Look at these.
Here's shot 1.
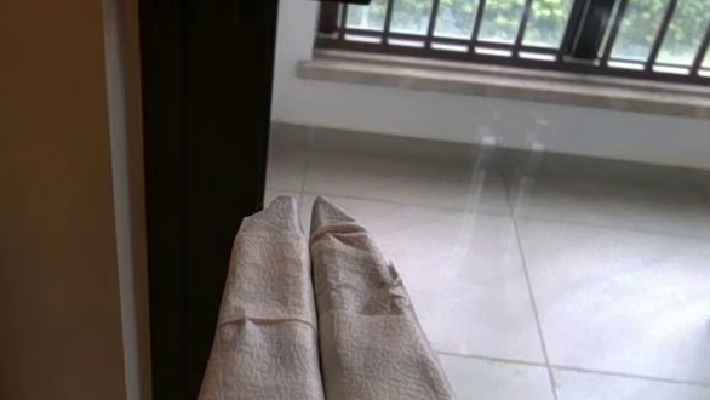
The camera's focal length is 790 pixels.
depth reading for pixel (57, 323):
0.65 meters
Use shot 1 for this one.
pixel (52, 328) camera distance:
0.66 meters
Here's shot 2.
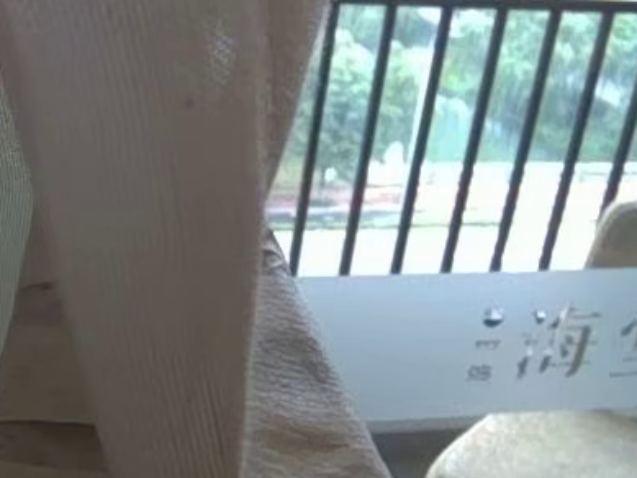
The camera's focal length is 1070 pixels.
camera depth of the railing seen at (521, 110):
2.28 meters
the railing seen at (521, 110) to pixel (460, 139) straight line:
0.14 meters
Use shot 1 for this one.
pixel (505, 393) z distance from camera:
1.61 meters
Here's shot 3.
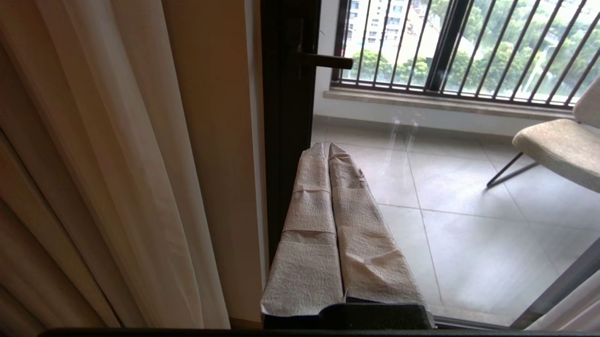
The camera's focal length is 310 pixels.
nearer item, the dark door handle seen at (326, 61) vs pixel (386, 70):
The dark door handle seen at (326, 61)
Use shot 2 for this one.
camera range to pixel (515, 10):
2.18 meters
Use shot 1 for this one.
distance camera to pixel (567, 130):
2.16 meters
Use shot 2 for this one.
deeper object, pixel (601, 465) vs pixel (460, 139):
Pixel (460, 139)
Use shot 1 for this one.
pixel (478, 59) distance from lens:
2.14 meters
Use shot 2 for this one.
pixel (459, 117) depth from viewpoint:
2.22 meters
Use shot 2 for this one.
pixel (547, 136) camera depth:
2.34 meters
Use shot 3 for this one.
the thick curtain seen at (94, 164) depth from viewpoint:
0.52 meters
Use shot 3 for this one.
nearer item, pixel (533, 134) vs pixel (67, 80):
Pixel (67, 80)
